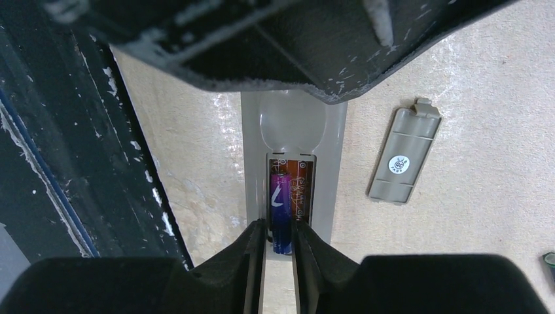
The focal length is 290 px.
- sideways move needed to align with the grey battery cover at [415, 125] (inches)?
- 2.8 in to the right.
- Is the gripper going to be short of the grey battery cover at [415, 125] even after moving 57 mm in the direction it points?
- No.
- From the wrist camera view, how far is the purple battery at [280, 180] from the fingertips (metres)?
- 0.019 m.
